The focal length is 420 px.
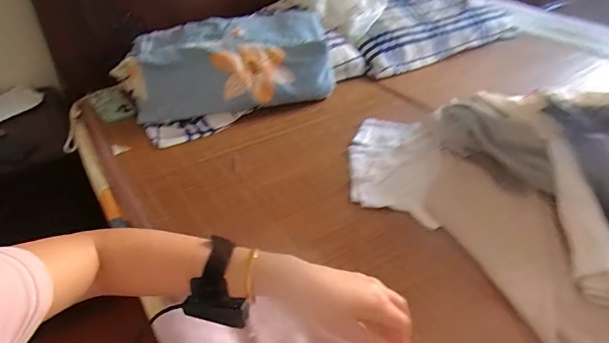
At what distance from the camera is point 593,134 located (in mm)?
704

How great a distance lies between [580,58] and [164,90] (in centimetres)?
119.5

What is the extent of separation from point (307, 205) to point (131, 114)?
52.3 centimetres

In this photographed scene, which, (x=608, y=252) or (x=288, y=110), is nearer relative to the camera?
(x=608, y=252)

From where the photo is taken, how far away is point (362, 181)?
2.643 ft

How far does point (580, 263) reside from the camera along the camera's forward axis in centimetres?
62.9

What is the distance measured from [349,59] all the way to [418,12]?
13.40 inches

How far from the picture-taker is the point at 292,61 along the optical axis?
3.337 ft

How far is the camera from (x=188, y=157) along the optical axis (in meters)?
0.88

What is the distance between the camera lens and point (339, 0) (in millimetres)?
1224

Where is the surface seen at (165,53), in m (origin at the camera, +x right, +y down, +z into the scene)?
(-0.323, -0.272, 0.941)

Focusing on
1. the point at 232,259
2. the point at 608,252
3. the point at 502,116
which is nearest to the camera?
the point at 232,259

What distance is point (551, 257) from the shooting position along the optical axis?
659mm

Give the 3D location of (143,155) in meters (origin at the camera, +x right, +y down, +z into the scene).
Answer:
(-0.349, -0.034, 0.879)

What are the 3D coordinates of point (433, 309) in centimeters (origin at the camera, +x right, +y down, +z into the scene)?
(17.5, 18.9, 58.9)

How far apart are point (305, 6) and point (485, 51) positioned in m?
0.57

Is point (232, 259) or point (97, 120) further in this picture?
point (97, 120)

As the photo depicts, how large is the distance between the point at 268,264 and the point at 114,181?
0.52 m

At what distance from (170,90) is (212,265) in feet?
2.18

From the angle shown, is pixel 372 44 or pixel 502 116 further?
pixel 372 44

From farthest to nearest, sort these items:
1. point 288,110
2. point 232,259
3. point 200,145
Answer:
point 288,110, point 200,145, point 232,259

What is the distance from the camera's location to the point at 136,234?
409 mm

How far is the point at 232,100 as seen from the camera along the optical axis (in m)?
0.95
